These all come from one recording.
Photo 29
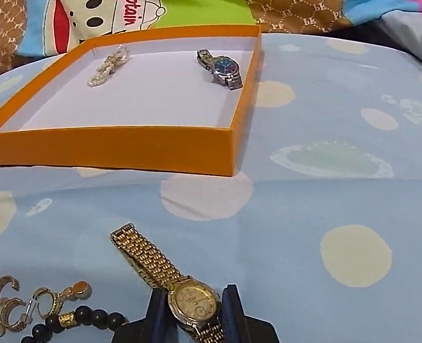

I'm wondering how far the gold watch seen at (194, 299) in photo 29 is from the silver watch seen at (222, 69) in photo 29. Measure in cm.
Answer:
20.5
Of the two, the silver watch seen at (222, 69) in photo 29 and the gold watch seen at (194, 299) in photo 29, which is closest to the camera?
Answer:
gold watch
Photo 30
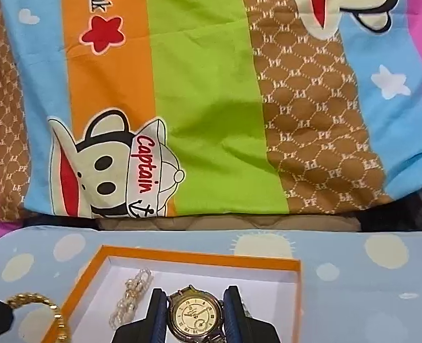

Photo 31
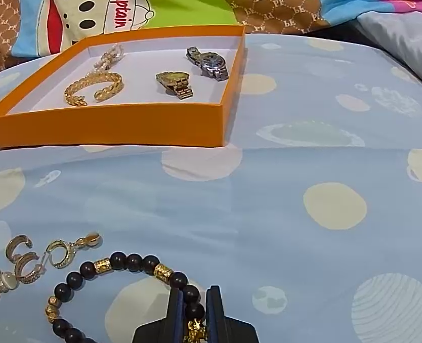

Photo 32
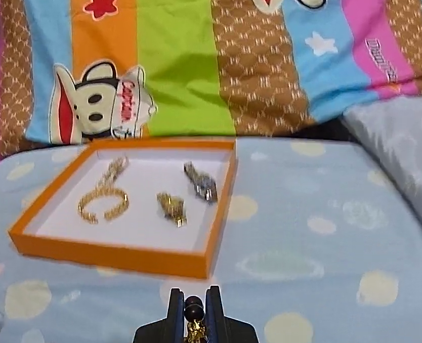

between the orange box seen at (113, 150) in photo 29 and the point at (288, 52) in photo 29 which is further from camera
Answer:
point at (288, 52) in photo 29
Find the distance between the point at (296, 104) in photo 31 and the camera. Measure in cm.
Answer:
24.6
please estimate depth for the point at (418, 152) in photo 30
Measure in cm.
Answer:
34.9
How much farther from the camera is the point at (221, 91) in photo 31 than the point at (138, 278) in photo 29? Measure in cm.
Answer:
13.5
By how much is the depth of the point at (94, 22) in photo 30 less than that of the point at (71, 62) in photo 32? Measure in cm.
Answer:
11.2
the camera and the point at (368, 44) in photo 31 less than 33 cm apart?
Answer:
no
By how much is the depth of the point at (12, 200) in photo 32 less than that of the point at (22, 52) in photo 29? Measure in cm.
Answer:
9.2
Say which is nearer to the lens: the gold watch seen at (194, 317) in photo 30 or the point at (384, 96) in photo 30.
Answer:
gold watch seen at (194, 317) in photo 30
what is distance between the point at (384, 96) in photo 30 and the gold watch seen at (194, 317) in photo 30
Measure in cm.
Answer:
43.3
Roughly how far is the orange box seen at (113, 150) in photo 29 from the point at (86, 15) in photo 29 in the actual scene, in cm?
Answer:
39.0
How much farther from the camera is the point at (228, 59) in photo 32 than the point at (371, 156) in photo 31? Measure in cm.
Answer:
36.2
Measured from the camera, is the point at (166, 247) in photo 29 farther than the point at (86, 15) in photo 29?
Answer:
no
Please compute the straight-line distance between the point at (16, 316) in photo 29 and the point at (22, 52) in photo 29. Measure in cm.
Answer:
52.5
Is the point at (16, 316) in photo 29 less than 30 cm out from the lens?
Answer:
yes
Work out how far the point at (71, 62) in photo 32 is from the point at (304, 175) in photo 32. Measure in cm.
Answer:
47.4
